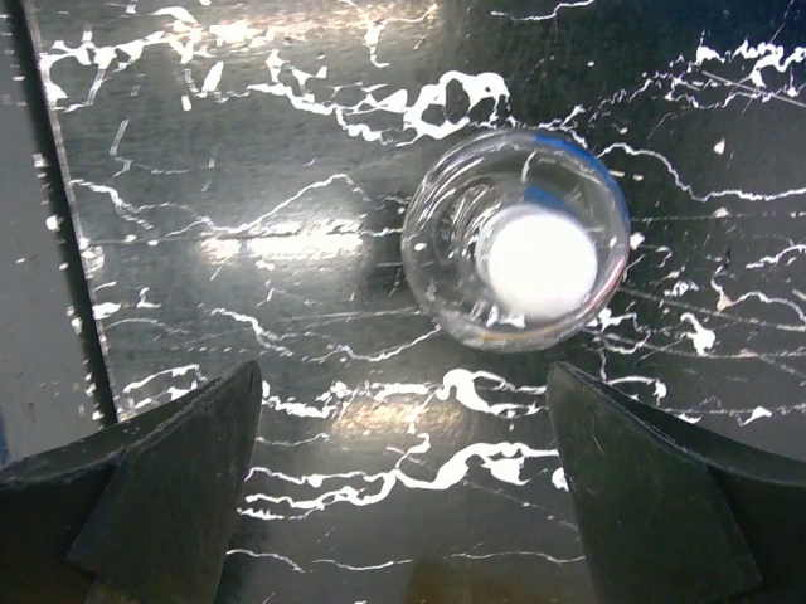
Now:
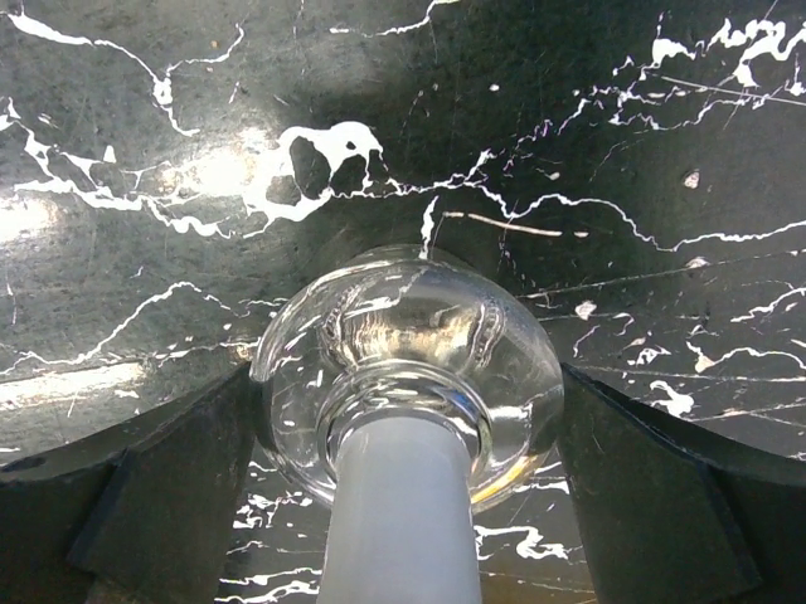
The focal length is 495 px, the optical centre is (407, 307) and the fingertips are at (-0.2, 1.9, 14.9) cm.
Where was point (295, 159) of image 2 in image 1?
[448, 93]
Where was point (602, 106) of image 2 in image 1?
[661, 86]
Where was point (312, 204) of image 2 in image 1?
[452, 127]
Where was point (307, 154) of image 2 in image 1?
[457, 91]
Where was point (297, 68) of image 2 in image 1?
[464, 33]
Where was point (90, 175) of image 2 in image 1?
[303, 85]
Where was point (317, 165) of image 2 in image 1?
[462, 100]
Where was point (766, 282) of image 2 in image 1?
[772, 236]
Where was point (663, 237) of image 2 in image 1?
[696, 188]
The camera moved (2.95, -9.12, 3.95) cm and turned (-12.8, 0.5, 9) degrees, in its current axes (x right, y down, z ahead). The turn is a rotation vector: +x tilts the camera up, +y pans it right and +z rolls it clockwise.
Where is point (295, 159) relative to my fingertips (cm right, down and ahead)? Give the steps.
Same point in image 1: (448, 93)
Lens distortion: small
Without the rotation = (448, 93) rotated by (12.8, -0.5, -9) degrees = (401, -59)
Disparity in y = -59 − 159 = -218 px
Pixels from centre = -59 − 307 = -366 px
Depth = (focal length × move down − pixels from centre × move ahead) / disparity = (495 × (-9.12) − (-366) × 3.95) / (-218) = (-4514.4 − (-1445.7)) / (-218) = -3068.7 / (-218) = 14.1 cm
Right of the camera = (x − centre x) × depth / focal length = (295 − 407) × 14.1 / 495 = -3.2 cm
Down from the camera = (y − centre y) × depth / focal length = (159 − 307) × 14.1 / 495 = -4.2 cm
From the fingertips = (right, down, depth) − fingertips = (-3.2, -4.2, 14.1) − (-0.2, 1.9, 14.9) = (-3.0, -6.1, -0.8) cm
Between the fingers? no
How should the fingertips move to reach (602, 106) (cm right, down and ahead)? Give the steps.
Same point in image 1: (661, 86)
Lens distortion: small
Without the rotation = (661, 86) rotated by (12.8, -0.5, -9) degrees = (641, -107)
Disparity in y = -107 − 106 = -213 px
Pixels from centre = -107 − 307 = -414 px
Depth = (focal length × move down − pixels from centre × move ahead) / disparity = (495 × (-9.12) − (-414) × 3.95) / (-213) = (-4514.4 − (-1635.3)) / (-213) = -2879.1 / (-213) = 13.5 cm
Right of the camera = (x − centre x) × depth / focal length = (602 − 407) × 13.5 / 495 = 5.3 cm
Down from the camera = (y − centre y) × depth / focal length = (106 − 307) × 13.5 / 495 = -5.5 cm
From the fingertips = (right, down, depth) − fingertips = (5.3, -5.5, 13.5) − (-0.2, 1.9, 14.9) = (5.5, -7.4, -1.4) cm
Between the fingers? no
